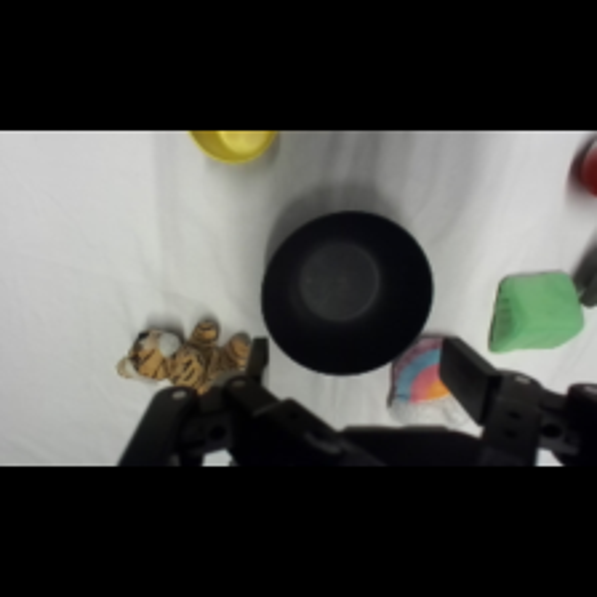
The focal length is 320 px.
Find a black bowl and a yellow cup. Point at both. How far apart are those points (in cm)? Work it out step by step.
Black bowl: at (350, 294), depth ≈ 38.7 cm
Yellow cup: at (222, 145), depth ≈ 33.5 cm
Gap in the image plane ≈ 20.9 cm
Depth gap = 38.7 - 33.5 = 5.2 cm
Straight-line distance = √(gap in the image plane² + depth gap²) = √(20.9² + 5.2²) = 21.5 cm
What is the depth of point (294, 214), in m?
0.364
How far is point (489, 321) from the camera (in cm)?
41.0
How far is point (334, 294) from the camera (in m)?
0.386
